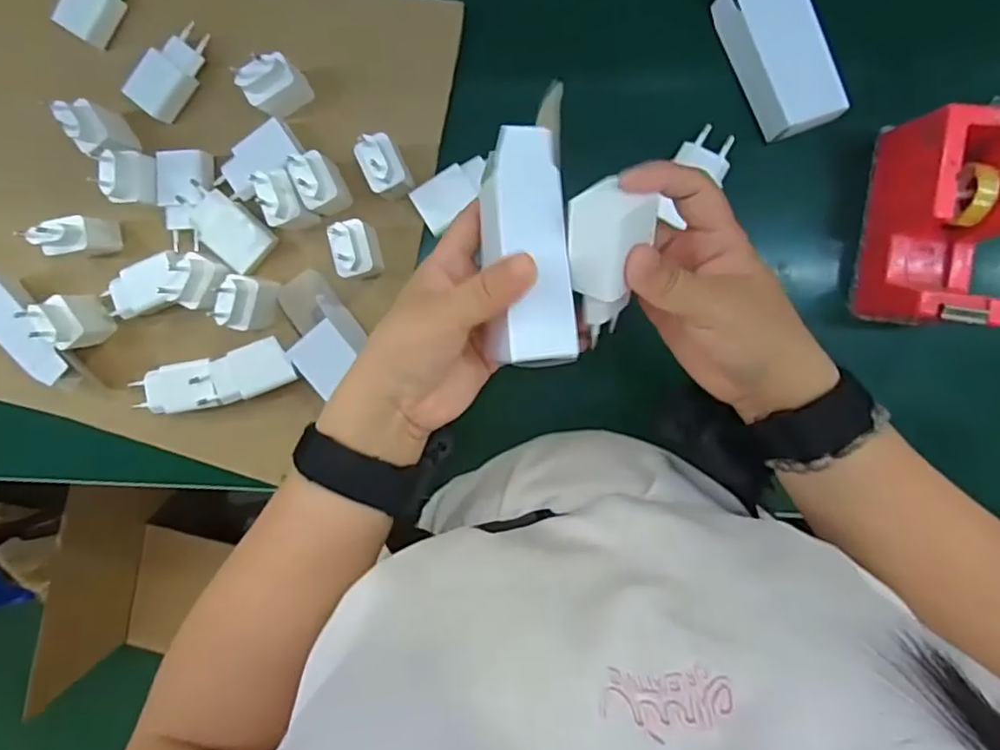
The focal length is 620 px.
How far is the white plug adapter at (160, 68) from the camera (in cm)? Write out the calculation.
Endpoints: (209, 34), (151, 117)
Real size ≈ 8.2 cm
Size in the image = √((209 - 151)² + (117 - 34)²) = 101 px
Depth = focal length · real size / size in the image = 620 · 8.2 / 101 = 50.3 cm
